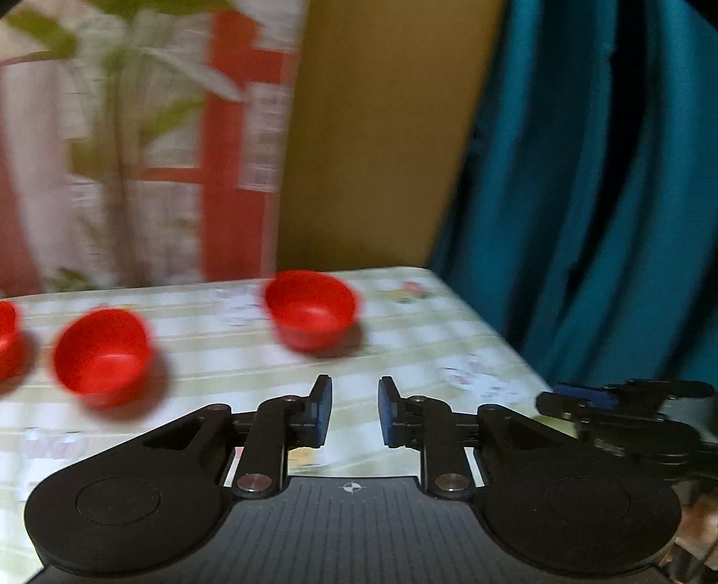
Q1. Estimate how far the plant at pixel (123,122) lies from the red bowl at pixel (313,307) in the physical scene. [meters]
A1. around 0.356 meters

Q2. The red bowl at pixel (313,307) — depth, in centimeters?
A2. around 43.7 centimeters

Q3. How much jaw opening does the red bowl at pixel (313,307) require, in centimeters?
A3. around 10.9 centimeters

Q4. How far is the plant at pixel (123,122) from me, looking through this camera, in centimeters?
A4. around 29.7 centimeters

